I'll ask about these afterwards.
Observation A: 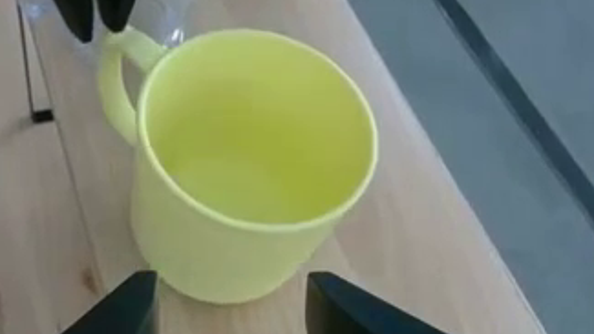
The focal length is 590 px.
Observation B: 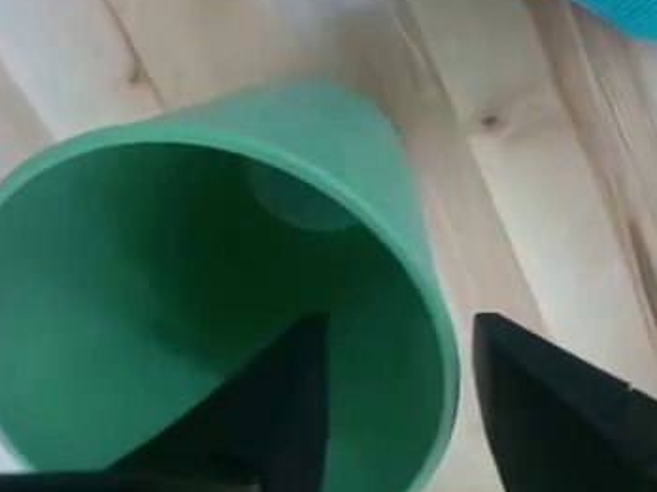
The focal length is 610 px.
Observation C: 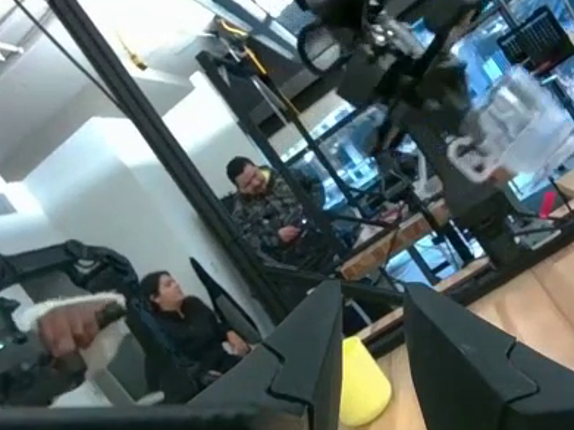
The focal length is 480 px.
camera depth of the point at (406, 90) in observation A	183 cm
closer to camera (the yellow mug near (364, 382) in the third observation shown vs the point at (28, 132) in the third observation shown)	the yellow mug near (364, 382) in the third observation shown
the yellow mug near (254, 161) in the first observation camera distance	27 cm
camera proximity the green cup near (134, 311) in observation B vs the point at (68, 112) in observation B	the green cup near (134, 311) in observation B
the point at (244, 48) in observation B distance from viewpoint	20 cm
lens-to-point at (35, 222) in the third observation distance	413 cm
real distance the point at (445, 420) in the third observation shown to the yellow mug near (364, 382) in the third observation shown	56 cm
